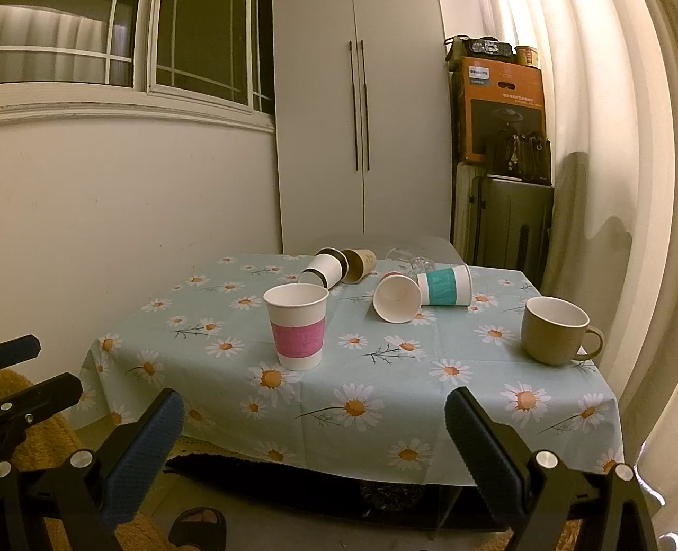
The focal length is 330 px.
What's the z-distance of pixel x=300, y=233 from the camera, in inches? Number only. 78
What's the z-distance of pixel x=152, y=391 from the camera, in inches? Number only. 16
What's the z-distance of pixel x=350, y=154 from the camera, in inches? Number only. 70
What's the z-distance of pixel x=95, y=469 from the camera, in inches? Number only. 2
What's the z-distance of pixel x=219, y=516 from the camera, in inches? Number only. 20
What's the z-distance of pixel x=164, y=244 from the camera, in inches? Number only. 40
